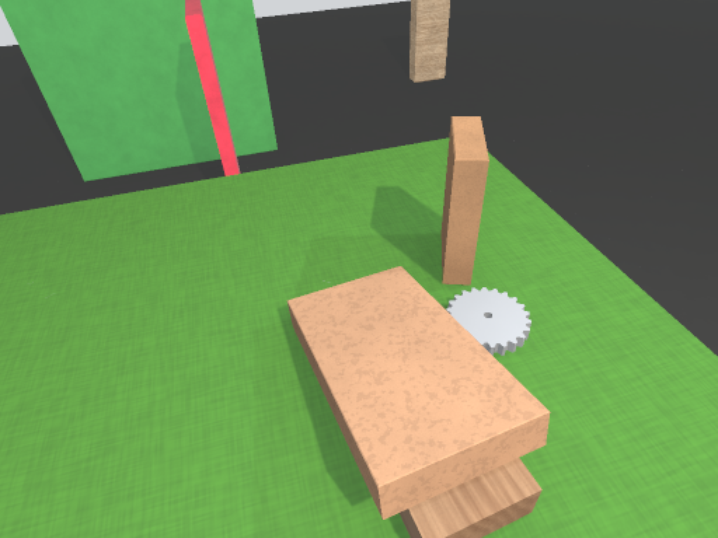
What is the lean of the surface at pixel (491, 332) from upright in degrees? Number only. 90
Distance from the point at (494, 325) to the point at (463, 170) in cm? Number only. 9
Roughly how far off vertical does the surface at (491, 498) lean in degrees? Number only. 90
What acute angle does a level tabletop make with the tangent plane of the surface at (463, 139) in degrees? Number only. 0
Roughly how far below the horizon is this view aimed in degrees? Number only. 40
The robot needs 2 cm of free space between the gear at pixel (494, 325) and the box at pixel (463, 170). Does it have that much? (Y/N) N.
